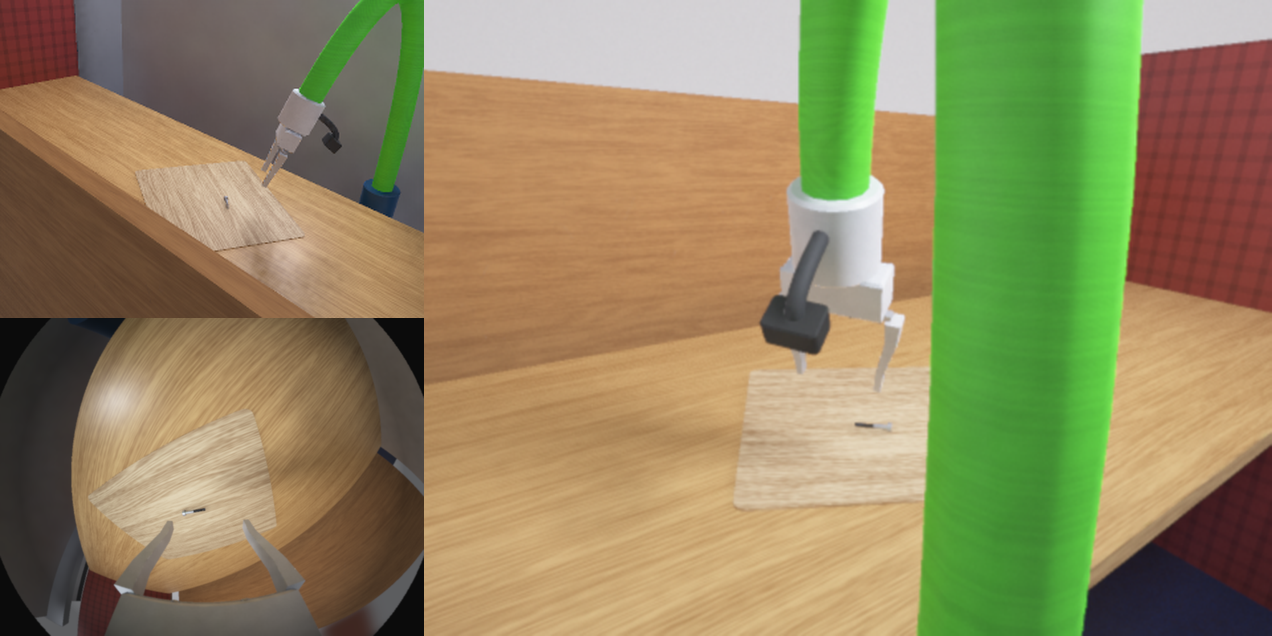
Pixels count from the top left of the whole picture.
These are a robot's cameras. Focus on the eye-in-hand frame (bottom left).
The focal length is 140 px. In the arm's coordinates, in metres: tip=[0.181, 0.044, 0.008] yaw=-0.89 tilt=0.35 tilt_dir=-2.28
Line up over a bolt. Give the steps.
Bolt: pixel (192, 511)
Going straight down, the gripper lands at: (202, 475)
Error right in the image ≈ -0.022 m
Error up in the image ≈ -0.073 m
Image right, in the arm's axes = (cos(yaw), sin(yaw)) = (cos(-0.89), sin(-0.89)) = (0.629, -0.777)
Image up, in the arm's axes = (-sin(yaw), cos(yaw)) = (0.777, 0.629)
Move = error right × image right + error up × image up = -0.022 × (0.629, -0.777) + (-0.073) × (0.777, 0.629) = (-0.071, -0.029) m
New position = tip + move = (0.181, 0.044) + (-0.071, -0.029) = (0.110, 0.015) m
Distance to move = √((-0.071)² + (-0.029)²) = 0.077 m
Lined up before the move (within 0.02 m)? 0.077 ≥ 0.02, so no
